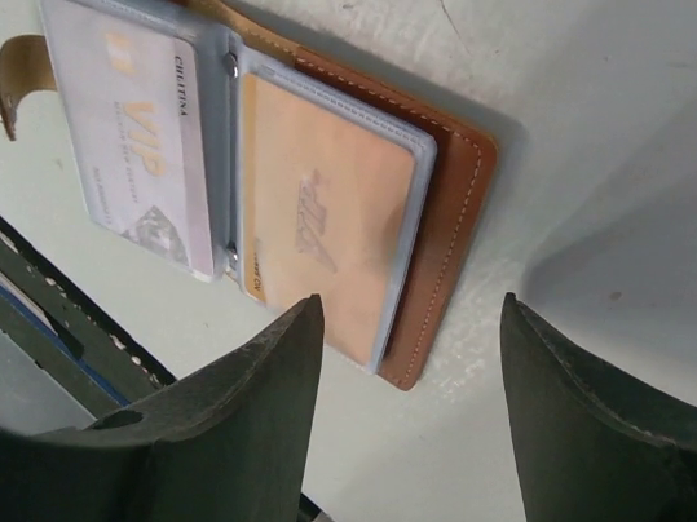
[INFO] pixel <167, 224> distance from lens: 8.0 inches
[INFO] depth gap pixel <5, 14> vs pixel <167, 22>: 2.6 inches
[INFO] measured depth of pixel <419, 313>: 6.6 inches
[INFO] depth to pixel <433, 456>: 8.4 inches
[INFO] 3D distance between pixel <167, 22> and pixel <5, 14>: 4.1 inches
[INFO] pixel <93, 389> depth (from camera): 15.1 inches
[INFO] pixel <273, 181> distance from viewpoint: 6.5 inches
